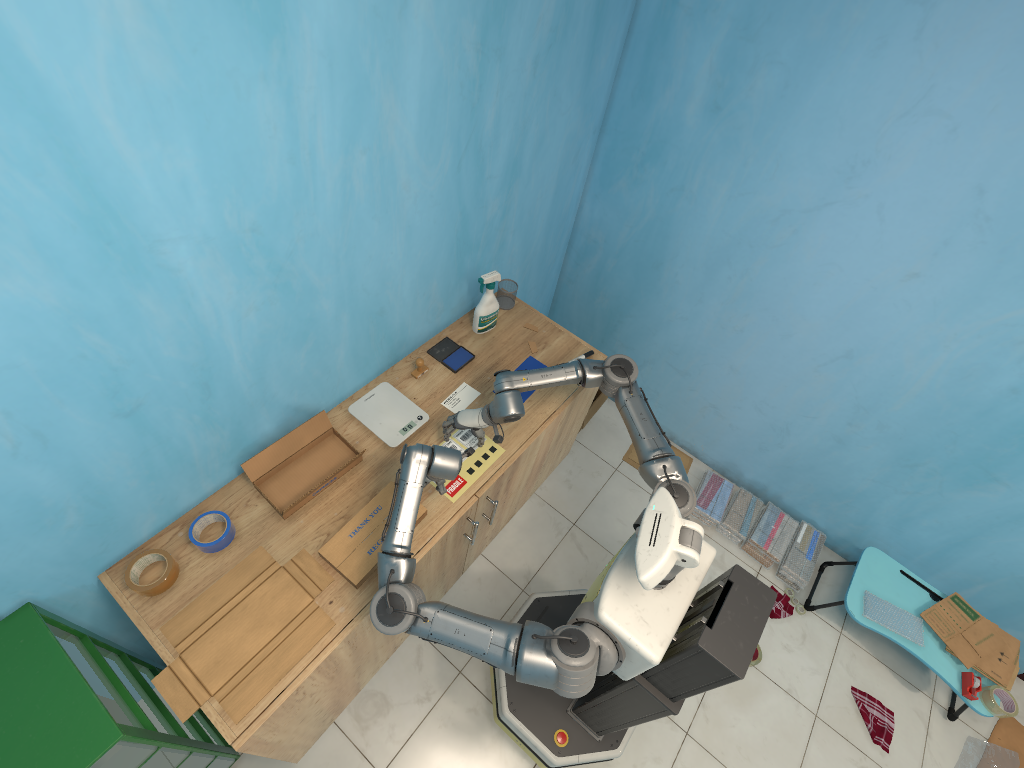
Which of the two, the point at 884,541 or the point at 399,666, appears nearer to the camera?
the point at 399,666

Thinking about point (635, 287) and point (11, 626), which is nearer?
point (11, 626)

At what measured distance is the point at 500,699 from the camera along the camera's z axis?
1687 millimetres

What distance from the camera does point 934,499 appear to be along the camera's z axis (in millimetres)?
2023

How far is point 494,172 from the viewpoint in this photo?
1612mm

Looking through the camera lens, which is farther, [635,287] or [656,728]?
[635,287]

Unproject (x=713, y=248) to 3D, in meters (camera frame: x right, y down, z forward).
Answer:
(0.805, -0.541, 2.011)

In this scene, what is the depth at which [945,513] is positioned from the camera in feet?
6.65

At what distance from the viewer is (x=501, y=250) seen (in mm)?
1951

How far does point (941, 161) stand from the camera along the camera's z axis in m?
1.45

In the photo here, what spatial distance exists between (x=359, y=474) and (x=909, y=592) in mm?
2315

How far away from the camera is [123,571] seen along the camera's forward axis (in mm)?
1259

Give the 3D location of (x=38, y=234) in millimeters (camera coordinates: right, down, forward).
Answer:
(-712, -225, 757)

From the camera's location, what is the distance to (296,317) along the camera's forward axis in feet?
4.21

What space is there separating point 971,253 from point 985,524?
1127 millimetres

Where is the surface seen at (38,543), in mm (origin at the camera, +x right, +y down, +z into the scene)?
(-999, 337, 1062)

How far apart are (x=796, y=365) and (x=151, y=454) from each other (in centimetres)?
221.2

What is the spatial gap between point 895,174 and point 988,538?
1497mm

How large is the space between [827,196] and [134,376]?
2.02 meters

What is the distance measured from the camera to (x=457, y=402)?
1.73m

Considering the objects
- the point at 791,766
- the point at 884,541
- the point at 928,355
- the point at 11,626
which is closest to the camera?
the point at 11,626

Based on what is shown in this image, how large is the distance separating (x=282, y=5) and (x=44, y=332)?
676mm

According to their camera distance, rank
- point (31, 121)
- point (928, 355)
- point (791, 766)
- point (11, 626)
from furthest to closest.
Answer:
point (791, 766) > point (928, 355) > point (11, 626) > point (31, 121)
